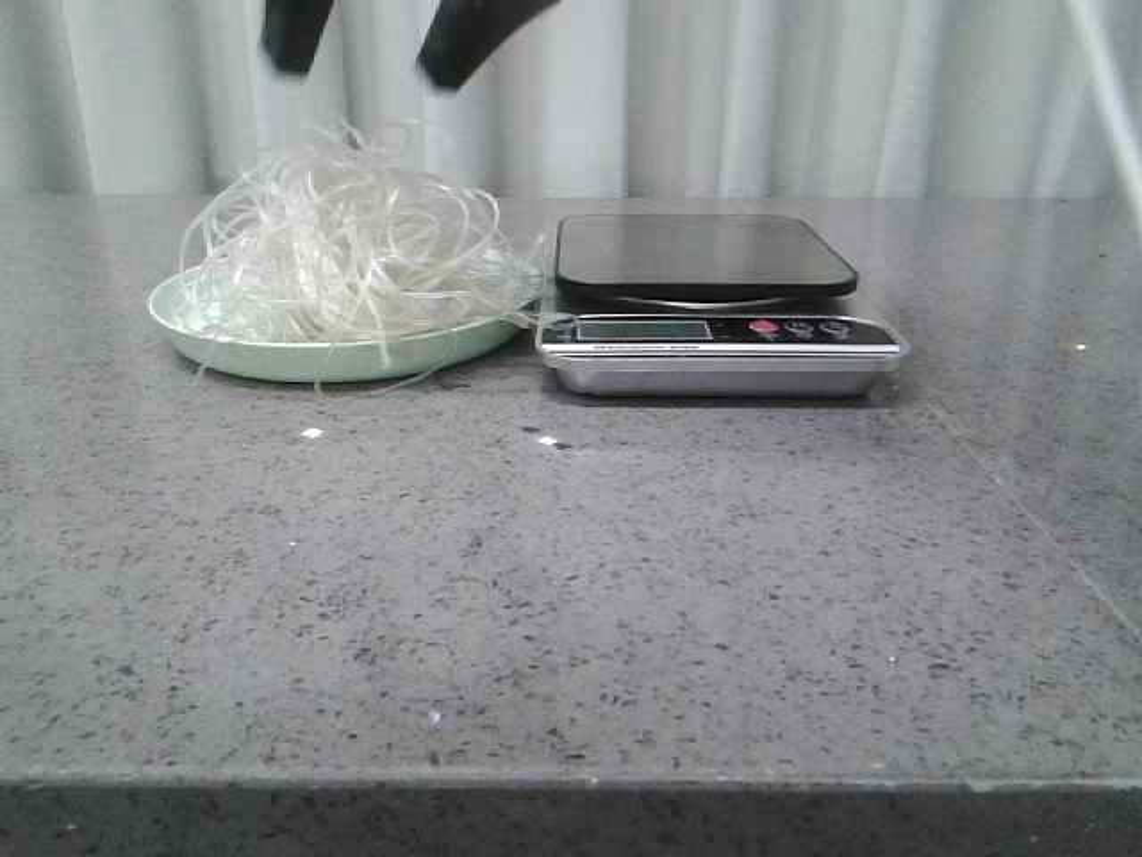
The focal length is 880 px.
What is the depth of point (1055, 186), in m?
0.76
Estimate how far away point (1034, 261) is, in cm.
78.2
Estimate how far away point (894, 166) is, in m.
0.75
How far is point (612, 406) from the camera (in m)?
0.35
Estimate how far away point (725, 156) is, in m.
0.76
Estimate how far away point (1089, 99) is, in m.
0.73
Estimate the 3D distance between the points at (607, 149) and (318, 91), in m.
0.25
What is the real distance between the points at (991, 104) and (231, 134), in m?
0.70
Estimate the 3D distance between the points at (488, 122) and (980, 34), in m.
0.45
